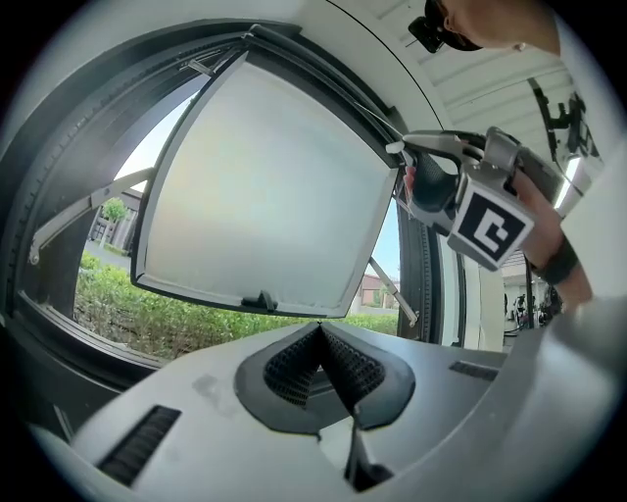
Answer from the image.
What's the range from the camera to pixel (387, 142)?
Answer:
The distance between the lens and pixel (387, 142) is 19.7 inches.
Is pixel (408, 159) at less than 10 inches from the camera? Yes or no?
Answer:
Yes.
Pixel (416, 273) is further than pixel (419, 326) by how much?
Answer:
The distance from the camera to pixel (416, 273) exceeds that to pixel (419, 326) by 2.8 inches.
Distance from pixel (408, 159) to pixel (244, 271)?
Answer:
distance from pixel (244, 271) to pixel (408, 159) is roughly 18.7 inches
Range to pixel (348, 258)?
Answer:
From the viewpoint of this photo, pixel (348, 258) is 24.7 inches away.
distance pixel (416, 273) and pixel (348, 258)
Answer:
The segment joining pixel (416, 273) and pixel (348, 258) has a length of 10.9 inches.
